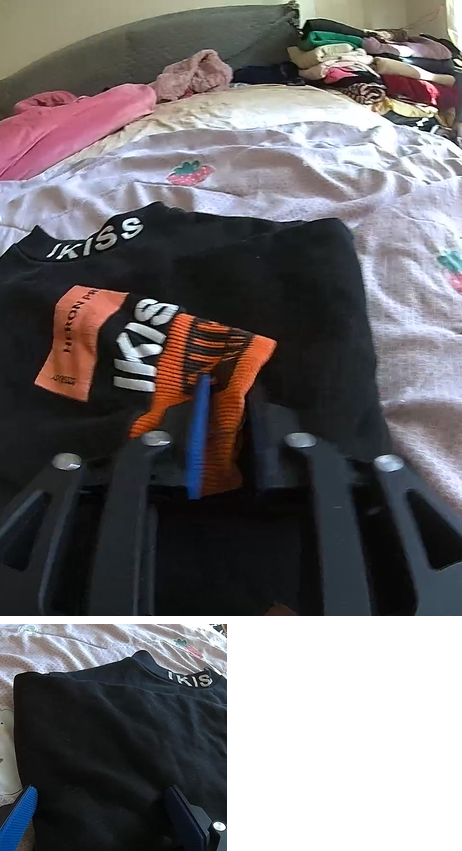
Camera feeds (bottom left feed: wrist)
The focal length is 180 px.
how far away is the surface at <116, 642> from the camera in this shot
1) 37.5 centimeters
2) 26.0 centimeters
2
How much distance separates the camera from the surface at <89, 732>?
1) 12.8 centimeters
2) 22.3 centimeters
1
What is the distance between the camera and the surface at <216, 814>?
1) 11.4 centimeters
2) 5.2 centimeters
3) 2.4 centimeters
1
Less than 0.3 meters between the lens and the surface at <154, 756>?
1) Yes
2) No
1
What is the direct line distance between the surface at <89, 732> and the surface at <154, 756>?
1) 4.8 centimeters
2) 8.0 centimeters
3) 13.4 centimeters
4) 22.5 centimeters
1
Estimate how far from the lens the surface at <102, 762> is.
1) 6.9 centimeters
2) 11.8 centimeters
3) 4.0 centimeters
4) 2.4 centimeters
2
